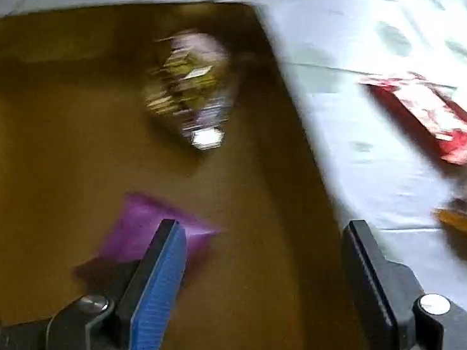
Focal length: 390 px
**Question:** Suppose two grippers wait at opposite side edges of the image. Which one, left or right, has the shorter reach to the purple packet at pixel (139, 220)?
**Answer:** left

**Question:** If one person said the shiny wrapped snack at pixel (189, 80) is left of the red packet at pixel (424, 113) and another said the red packet at pixel (424, 113) is left of the shiny wrapped snack at pixel (189, 80), which claim would be right, the first claim or the second claim?
**Answer:** the first claim

**Question:** Putting the purple packet at pixel (139, 220) and the red packet at pixel (424, 113) in a lunchbox without changing their sideways order in the image, on which side does the purple packet at pixel (139, 220) end up: right or left?
**Answer:** left

